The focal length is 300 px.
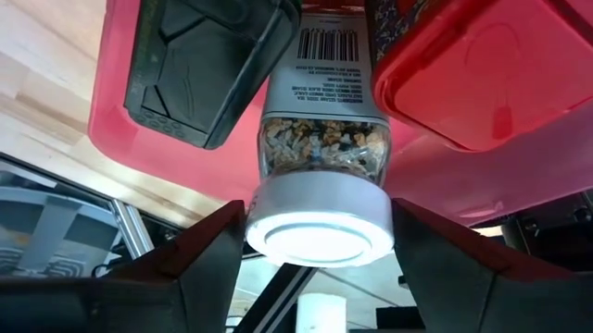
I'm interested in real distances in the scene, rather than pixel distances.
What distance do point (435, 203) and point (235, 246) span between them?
0.480ft

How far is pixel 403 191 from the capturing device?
21.1 cm

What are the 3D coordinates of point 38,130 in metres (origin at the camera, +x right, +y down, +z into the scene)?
(-0.207, -0.027, 0.240)

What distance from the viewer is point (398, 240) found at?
0.108 metres

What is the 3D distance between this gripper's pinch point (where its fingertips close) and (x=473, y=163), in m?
0.130

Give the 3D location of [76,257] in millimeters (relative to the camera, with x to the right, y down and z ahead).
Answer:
(-854, 363, 1164)

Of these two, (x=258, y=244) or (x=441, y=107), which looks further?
(x=258, y=244)

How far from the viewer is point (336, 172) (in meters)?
0.087

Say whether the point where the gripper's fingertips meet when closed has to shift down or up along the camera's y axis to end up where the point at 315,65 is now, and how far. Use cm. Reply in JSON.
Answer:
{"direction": "up", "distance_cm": 5.2}

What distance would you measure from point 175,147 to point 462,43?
0.426ft

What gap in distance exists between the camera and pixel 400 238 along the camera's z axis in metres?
0.107

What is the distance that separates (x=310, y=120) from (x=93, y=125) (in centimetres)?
9.1

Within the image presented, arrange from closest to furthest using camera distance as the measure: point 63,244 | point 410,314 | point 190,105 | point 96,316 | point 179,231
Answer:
1. point 96,316
2. point 190,105
3. point 179,231
4. point 410,314
5. point 63,244

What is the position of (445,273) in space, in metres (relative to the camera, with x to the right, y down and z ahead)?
(0.040, 0.029, 0.080)

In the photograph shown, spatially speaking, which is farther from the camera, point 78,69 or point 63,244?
point 63,244

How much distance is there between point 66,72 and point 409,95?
0.685 feet

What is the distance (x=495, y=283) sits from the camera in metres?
0.063

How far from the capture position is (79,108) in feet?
0.702

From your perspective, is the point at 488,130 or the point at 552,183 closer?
the point at 488,130

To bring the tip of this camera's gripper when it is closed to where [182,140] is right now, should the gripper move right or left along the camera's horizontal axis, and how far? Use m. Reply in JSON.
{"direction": "left", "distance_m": 0.046}

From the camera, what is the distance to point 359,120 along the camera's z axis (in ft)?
0.301

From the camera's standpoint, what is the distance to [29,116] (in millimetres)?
226

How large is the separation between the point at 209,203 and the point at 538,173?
0.912 ft

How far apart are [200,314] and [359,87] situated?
0.255ft

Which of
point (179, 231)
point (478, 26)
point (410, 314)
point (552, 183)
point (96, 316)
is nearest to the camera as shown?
point (96, 316)

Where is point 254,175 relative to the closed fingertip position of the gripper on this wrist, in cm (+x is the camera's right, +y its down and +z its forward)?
(-3.5, -1.2, 7.1)

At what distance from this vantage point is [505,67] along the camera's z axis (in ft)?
0.216
